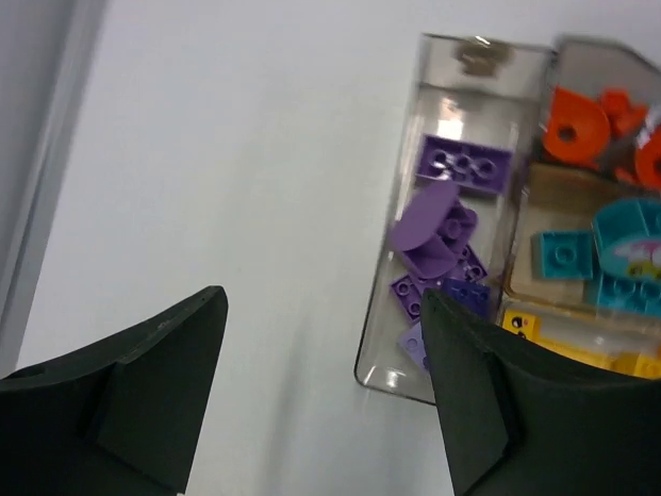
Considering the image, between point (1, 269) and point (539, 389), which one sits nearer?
point (539, 389)

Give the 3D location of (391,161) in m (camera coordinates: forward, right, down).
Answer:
(0.323, 0.047, -0.067)

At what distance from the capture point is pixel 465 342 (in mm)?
98

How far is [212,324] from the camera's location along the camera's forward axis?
0.455 ft

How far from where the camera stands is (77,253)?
0.366 meters

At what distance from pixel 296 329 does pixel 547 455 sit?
0.894ft

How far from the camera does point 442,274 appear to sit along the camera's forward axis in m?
0.282

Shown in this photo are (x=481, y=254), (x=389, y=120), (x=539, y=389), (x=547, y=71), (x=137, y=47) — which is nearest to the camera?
(x=539, y=389)

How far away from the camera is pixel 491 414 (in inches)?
3.22

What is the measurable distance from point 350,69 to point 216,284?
0.674 feet

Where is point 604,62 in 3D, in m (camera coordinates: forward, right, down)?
(0.255, 0.171, -0.116)

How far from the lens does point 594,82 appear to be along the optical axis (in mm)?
276

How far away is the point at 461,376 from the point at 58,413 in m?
0.084

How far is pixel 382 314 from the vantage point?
12.41 inches

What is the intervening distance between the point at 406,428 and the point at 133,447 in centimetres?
25.9

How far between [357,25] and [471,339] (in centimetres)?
31.6

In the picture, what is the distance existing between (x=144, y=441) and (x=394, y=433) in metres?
0.254

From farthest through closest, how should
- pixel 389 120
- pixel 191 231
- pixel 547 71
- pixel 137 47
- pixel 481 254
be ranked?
pixel 137 47, pixel 191 231, pixel 389 120, pixel 481 254, pixel 547 71

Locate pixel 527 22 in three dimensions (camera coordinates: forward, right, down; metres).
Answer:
(0.312, 0.150, -0.172)

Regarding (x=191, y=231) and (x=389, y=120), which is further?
(x=191, y=231)

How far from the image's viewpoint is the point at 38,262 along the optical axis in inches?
14.73

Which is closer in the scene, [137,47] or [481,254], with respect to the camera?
[481,254]

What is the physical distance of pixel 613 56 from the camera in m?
0.249
